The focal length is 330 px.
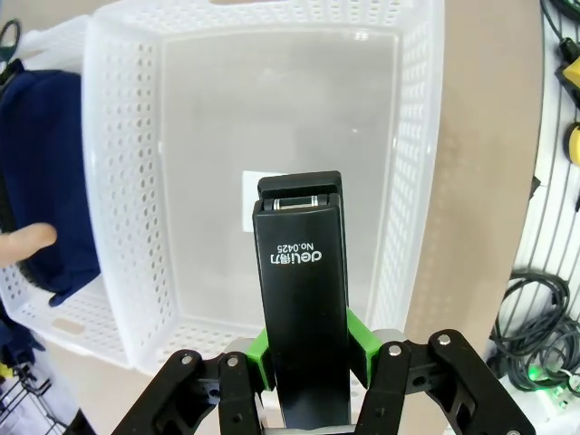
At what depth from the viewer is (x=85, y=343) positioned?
27.2 centimetres

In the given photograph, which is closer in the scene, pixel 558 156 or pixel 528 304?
pixel 558 156

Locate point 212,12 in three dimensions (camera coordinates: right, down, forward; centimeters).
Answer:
(-5.1, -13.7, 18.0)

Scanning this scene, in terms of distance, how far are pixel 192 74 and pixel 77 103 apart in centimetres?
11.5

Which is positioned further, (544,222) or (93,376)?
(93,376)

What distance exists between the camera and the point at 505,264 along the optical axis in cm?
24.4

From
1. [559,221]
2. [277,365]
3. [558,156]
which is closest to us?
[277,365]

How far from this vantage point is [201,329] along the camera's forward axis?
299mm

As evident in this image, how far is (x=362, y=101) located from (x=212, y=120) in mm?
115

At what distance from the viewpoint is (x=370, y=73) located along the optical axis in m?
0.214

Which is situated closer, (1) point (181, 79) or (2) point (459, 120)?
(2) point (459, 120)

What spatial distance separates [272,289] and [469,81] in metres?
0.211

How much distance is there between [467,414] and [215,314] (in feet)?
0.858

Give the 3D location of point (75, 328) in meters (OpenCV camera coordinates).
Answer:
(-0.229, 0.112, 0.287)

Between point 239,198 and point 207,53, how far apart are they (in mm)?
120

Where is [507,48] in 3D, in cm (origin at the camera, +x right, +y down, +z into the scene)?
(16.5, -13.3, 18.7)

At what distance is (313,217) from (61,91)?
265 millimetres

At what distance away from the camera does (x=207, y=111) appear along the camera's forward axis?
0.796 feet

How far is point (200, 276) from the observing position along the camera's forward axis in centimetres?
29.4

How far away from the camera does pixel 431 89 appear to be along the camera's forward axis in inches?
5.95

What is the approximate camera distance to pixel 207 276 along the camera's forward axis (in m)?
0.292

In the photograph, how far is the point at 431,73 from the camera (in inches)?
5.84

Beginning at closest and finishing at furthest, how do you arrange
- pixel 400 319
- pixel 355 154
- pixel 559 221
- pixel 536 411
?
pixel 400 319 < pixel 355 154 < pixel 559 221 < pixel 536 411
